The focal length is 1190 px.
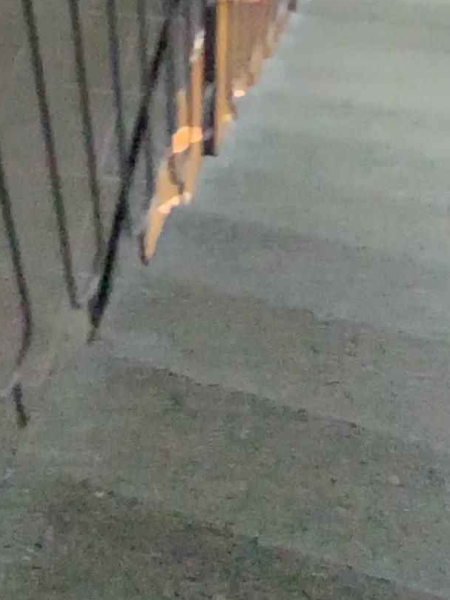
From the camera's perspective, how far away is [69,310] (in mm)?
2079

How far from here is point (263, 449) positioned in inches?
74.8

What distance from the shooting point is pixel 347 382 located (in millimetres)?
2138

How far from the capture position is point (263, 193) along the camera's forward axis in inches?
111

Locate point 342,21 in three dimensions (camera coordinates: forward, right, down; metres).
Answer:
(4.30, 0.43, -1.02)

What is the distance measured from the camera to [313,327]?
2279mm

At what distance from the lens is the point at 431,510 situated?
1.85 m

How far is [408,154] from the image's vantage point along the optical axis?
10.4 feet

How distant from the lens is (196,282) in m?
2.38

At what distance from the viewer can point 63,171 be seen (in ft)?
6.15
